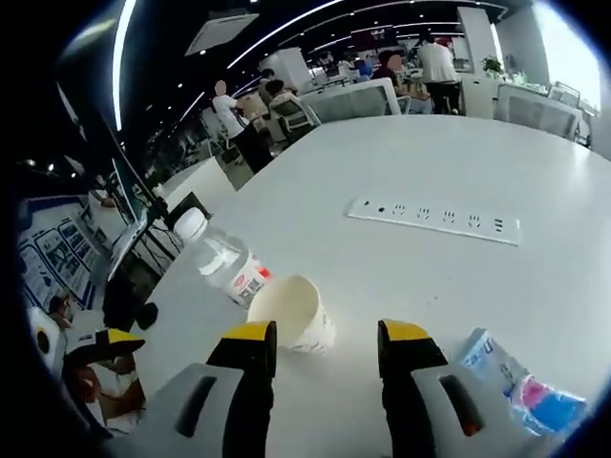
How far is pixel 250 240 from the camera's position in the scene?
1.398 feet

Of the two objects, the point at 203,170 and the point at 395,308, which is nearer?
the point at 395,308

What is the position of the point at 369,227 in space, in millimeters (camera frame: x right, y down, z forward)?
(82, -6, 332)

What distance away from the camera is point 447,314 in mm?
188

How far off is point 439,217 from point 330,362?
0.886ft

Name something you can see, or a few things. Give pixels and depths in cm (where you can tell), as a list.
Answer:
- white table [458, 153]: 39.1 cm
- blue snack bag [521, 386]

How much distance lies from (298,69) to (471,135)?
14.341ft

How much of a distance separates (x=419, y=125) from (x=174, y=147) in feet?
16.735

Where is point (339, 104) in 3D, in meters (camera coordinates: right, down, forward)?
(0.093, -0.637, 0.866)

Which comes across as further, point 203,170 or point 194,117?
point 194,117

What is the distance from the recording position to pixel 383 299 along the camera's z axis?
23.7 cm

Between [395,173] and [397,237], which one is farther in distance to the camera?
[395,173]

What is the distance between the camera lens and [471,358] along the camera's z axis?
0.129 m

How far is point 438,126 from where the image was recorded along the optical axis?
1.736 feet

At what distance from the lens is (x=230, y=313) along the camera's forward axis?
301 millimetres

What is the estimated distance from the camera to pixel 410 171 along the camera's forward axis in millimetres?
403

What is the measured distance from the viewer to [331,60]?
3.003 m

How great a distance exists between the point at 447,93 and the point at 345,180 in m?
2.365
